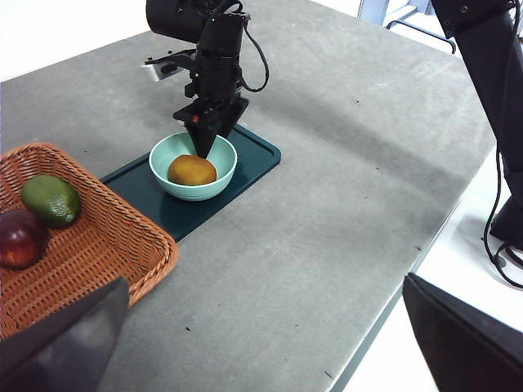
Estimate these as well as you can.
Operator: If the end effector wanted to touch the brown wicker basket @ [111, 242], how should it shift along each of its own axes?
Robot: Measured from the fingertips in the gripper's frame, the brown wicker basket @ [111, 242] lies 0.197 meters left, 0.147 meters down and 0.312 meters forward.
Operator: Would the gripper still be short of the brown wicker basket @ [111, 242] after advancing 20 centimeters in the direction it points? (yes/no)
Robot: Yes
